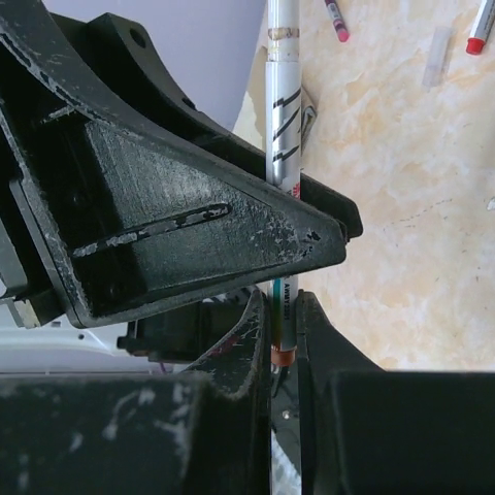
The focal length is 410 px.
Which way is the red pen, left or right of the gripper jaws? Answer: right
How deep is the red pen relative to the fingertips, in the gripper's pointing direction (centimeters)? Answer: 37.1 centimetres
